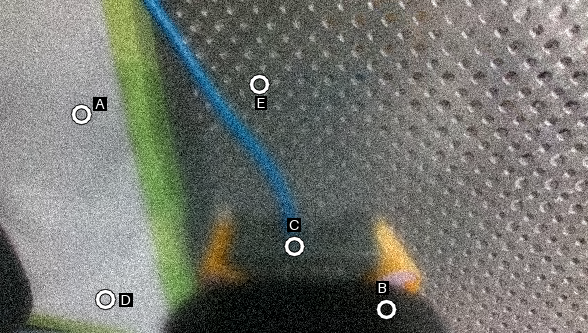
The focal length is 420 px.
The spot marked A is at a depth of 15 inches.
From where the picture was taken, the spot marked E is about 13 inches away.
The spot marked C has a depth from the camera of 5 inches.
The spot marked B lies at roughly 3 inches from the camera.
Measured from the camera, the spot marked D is 20 inches away.
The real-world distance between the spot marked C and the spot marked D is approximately 19 inches.
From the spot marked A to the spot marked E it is 7 inches.
